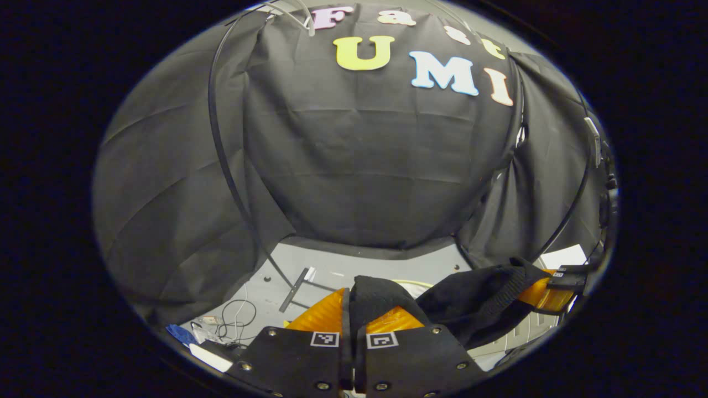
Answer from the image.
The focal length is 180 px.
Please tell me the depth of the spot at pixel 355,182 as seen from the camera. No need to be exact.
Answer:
0.82 metres
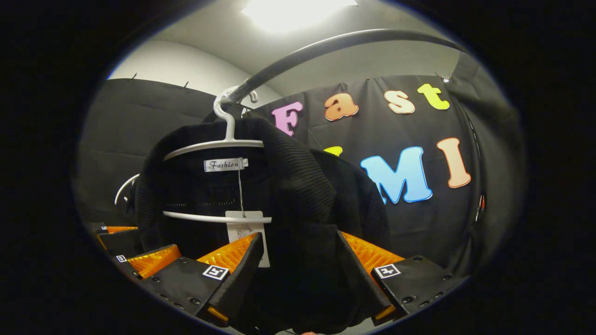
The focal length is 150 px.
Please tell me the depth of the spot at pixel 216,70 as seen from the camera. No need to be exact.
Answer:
1.50 metres
